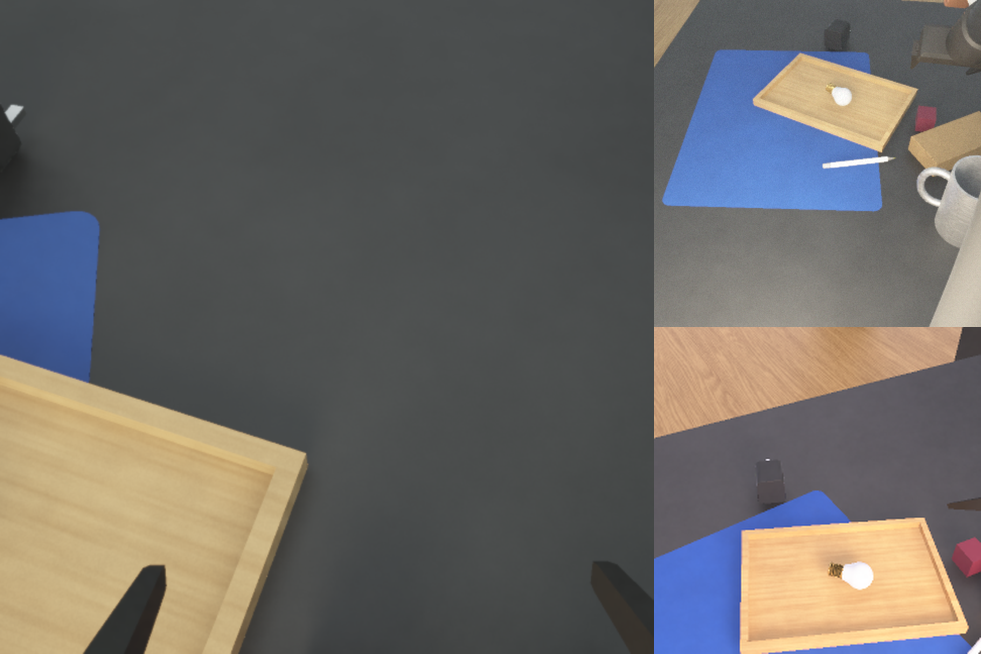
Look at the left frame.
**Question:** Who's closer to the camera, the point at x=370, y=483 or the point at x=83, y=217?
**Answer:** point at x=370, y=483

**Question:** Who's closer to the camera, the point at x=115, y=30 or the point at x=114, y=196?
**Answer:** point at x=114, y=196

**Question:** Tell me how far it is between the point at x=211, y=448 and the point at x=529, y=503. Report lengths in m. Just the number.
**Answer:** 0.110

**Question:** How far is it from the point at x=83, y=217 over to the point at x=645, y=562? Report lengths in m. Just the number.
**Answer:** 0.259

**Question:** Taking depth into account, what's the distance between the point at x=115, y=30 and the point at x=370, y=483? Report lengths in m. Just the number.
**Answer:** 0.292

**Question:** From this vantage point, how far off is the point at x=211, y=448? Report lengths in m. Just the number.
**Answer:** 0.222

**Question:** depth from camera for the point at x=645, y=562
Report lengths in m. Just the number.
**Answer:** 0.209

